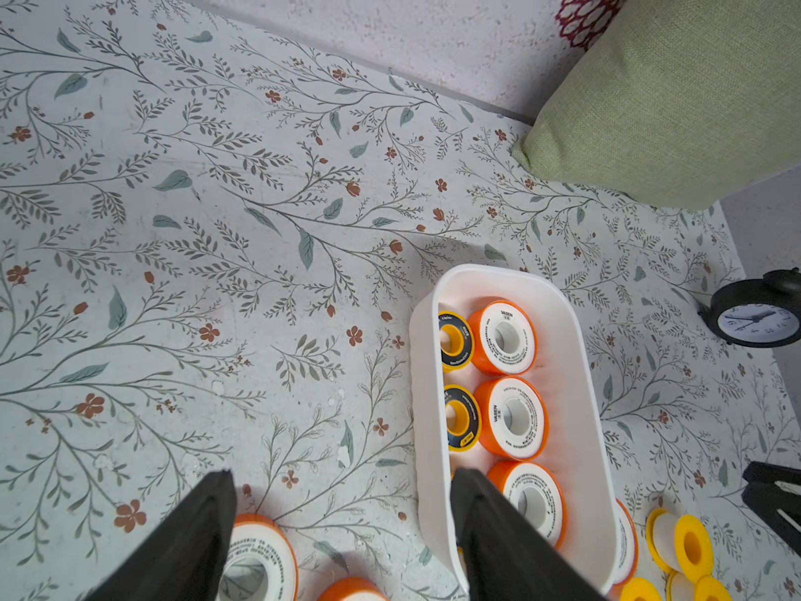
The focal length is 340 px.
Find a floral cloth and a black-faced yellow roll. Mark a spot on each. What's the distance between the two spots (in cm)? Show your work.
Floral cloth: pixel (190, 205), depth ~ 29.4 cm
Black-faced yellow roll: pixel (457, 341), depth ~ 32.5 cm
Offset across the image ~ 26.8 cm
Depth offset = 32.5 - 29.4 = 3.1 cm
Distance = sqrt(offset across the image**2 + depth offset**2) = sqrt(26.8**2 + 3.1**2) = 27.0 cm
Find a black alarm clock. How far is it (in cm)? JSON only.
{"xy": [737, 311], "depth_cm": 45.7}
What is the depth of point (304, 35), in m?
0.40
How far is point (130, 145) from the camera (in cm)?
29.1
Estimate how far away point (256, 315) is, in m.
0.29
